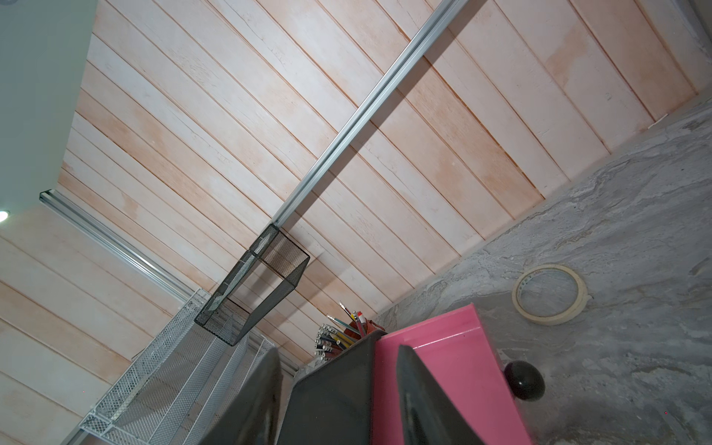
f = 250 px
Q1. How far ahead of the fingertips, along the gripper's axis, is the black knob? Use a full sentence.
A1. The black knob lies ahead of the gripper tips, along the gripper axis, by 7.8 cm.

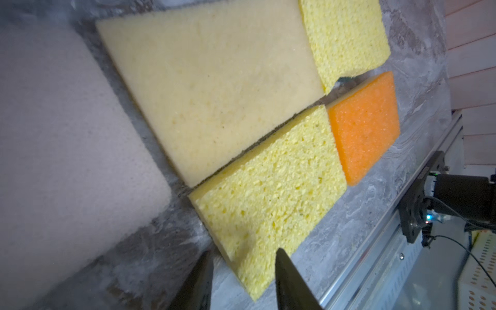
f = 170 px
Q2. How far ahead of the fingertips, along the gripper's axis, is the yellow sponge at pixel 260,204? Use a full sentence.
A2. The yellow sponge at pixel 260,204 lies ahead of the gripper tips, along the gripper axis, by 2.1 cm.

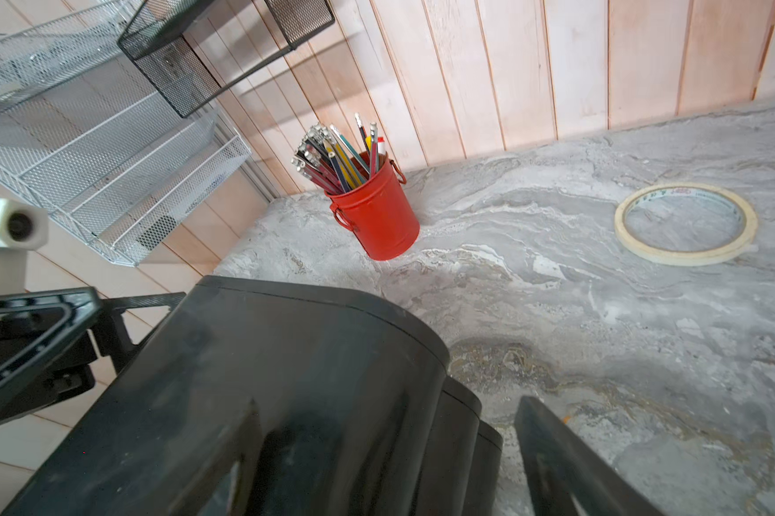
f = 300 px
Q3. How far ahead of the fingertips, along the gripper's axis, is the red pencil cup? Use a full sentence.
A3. The red pencil cup lies ahead of the gripper tips, along the gripper axis, by 29.8 cm.

